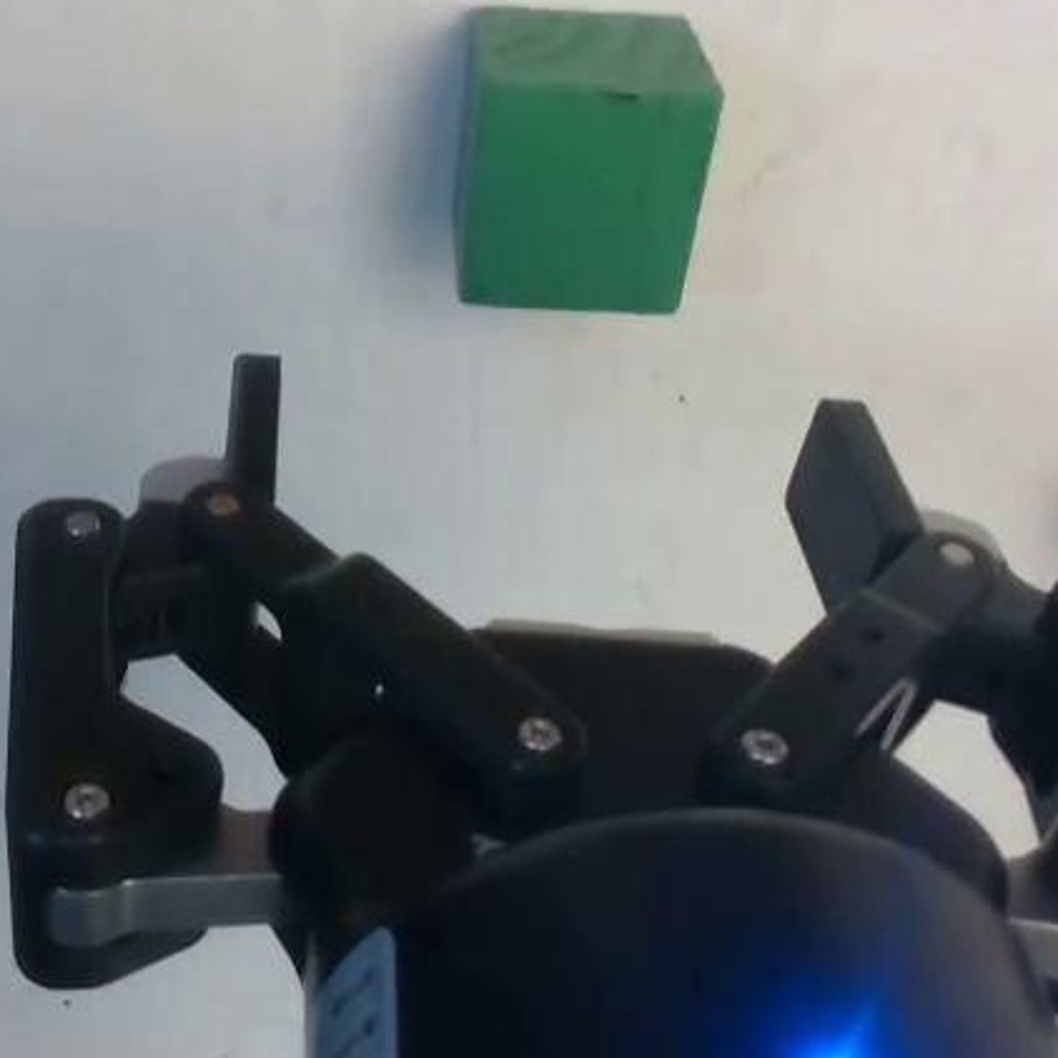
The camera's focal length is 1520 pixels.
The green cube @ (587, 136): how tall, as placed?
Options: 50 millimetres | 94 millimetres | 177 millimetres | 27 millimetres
50 millimetres
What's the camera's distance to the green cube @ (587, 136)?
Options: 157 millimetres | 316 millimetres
316 millimetres
